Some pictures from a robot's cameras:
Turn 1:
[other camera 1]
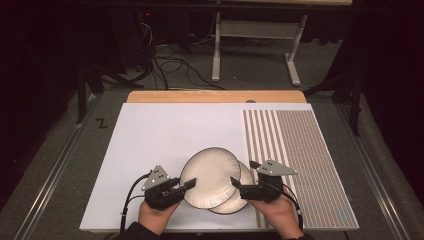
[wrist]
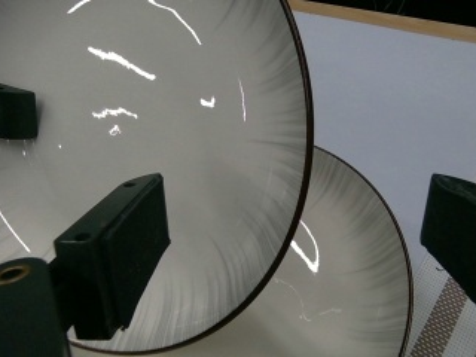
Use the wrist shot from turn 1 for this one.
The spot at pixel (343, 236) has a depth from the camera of 17.2 centimetres.
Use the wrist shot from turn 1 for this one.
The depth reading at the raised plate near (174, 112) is 14.0 centimetres.
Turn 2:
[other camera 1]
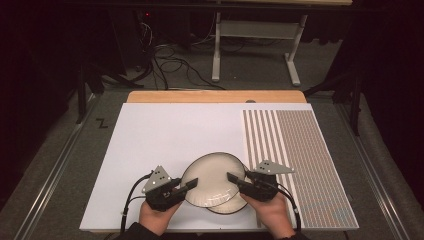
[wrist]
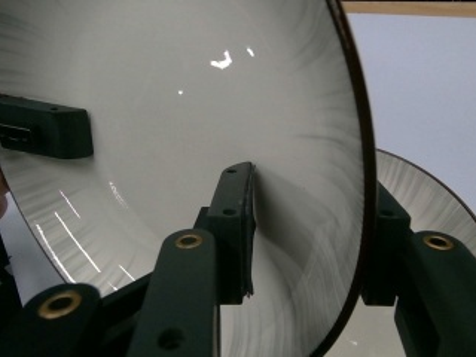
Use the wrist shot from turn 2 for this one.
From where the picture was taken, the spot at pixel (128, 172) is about 15.8 centimetres away.
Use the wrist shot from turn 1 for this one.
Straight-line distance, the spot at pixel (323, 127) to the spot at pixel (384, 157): 5.8 centimetres.
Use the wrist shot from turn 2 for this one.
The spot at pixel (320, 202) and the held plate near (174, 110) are 7.2 centimetres apart.
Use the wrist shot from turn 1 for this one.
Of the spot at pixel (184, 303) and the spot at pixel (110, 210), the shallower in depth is the spot at pixel (110, 210).
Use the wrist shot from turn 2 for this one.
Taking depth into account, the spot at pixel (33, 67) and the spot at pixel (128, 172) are 6.0 centimetres apart.
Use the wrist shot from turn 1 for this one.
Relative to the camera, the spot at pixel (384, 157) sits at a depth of 23.4 centimetres.
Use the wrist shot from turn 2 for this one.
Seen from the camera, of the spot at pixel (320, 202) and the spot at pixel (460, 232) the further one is the spot at pixel (460, 232).
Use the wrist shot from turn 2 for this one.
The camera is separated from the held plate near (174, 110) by 13.4 centimetres.
